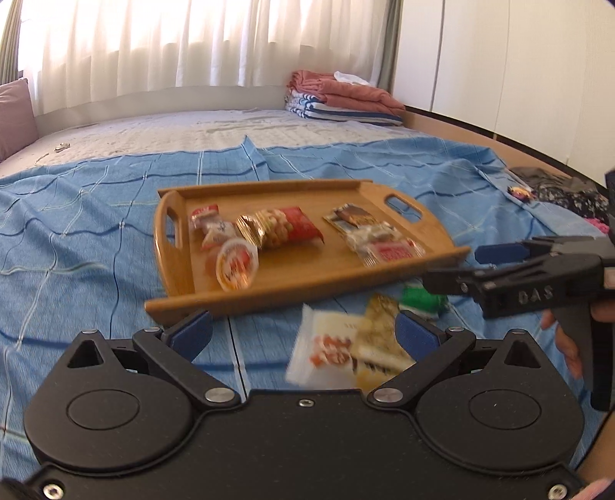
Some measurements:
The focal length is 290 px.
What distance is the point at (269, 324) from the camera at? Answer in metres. Close to 0.226 m.
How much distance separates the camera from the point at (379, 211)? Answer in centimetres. I'd estimate 44.3 cm.
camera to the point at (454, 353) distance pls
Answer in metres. 0.076 m from the camera.
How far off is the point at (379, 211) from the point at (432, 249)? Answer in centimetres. The distance is about 11.5 cm.
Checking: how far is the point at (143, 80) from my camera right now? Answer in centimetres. About 115.7 cm.
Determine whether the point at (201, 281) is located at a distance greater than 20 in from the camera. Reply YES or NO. NO
